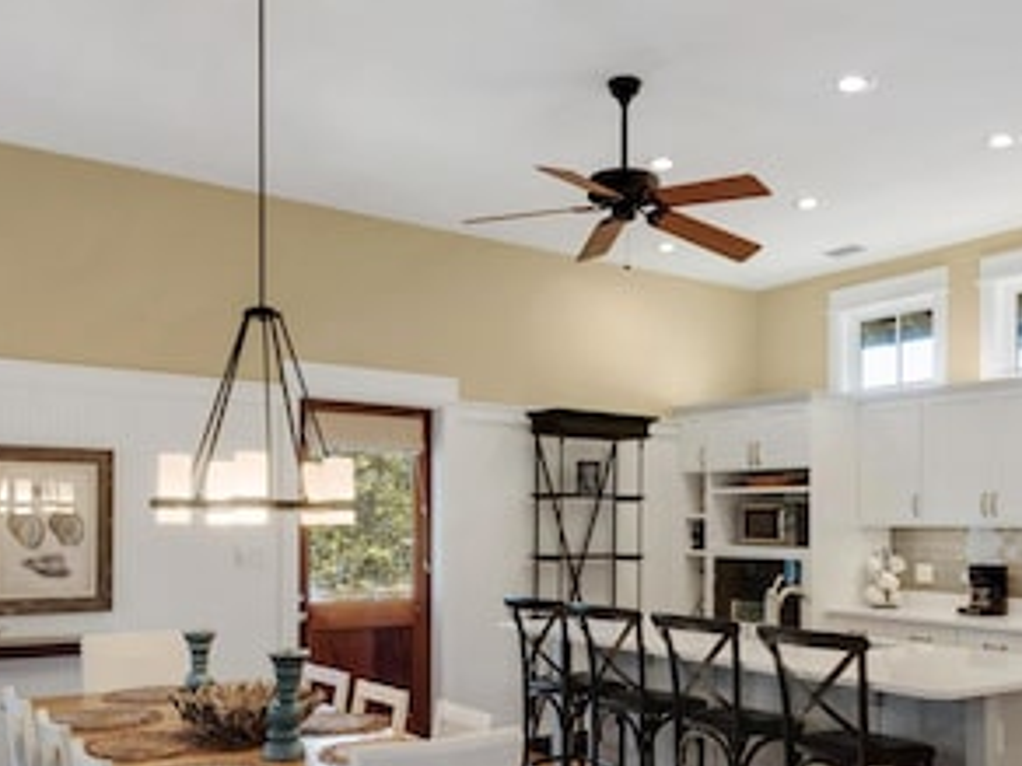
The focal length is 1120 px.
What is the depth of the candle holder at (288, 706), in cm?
321.7
